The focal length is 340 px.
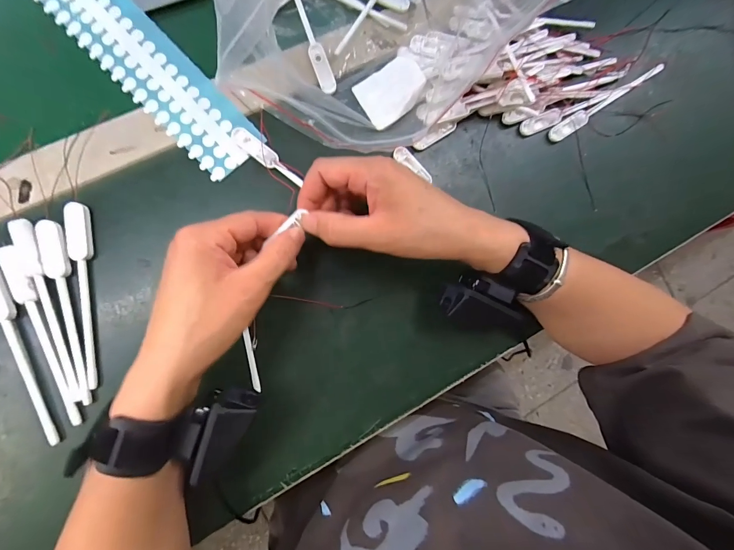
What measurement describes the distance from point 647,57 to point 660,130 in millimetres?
77

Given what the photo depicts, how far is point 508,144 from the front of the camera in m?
0.338

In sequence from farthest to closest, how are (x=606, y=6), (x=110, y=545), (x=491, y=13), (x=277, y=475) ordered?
(x=606, y=6) → (x=491, y=13) → (x=277, y=475) → (x=110, y=545)

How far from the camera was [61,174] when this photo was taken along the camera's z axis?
0.275 meters

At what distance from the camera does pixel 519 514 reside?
236 mm

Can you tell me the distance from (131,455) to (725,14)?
2.269 ft

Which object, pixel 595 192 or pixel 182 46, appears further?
pixel 595 192

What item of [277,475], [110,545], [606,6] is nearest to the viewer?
[110,545]

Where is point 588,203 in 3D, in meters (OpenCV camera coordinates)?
(0.222, -0.071, 0.343)

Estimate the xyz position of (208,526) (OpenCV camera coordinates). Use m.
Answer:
(-0.126, 0.200, 0.273)

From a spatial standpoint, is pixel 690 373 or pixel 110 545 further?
pixel 690 373

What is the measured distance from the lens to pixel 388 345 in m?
0.314

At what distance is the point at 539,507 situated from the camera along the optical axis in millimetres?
233

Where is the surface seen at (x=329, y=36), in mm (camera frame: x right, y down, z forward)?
(-35, -219, 314)

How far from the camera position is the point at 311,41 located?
309mm

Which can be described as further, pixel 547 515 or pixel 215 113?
pixel 215 113

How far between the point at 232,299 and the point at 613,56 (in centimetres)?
43.0

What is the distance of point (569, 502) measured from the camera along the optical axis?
8.92 inches

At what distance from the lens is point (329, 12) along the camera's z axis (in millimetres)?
318

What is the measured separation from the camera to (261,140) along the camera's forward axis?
30.0 cm

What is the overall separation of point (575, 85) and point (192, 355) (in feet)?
1.353

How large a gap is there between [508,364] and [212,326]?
104.8 cm

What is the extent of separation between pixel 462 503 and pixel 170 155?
0.365 m
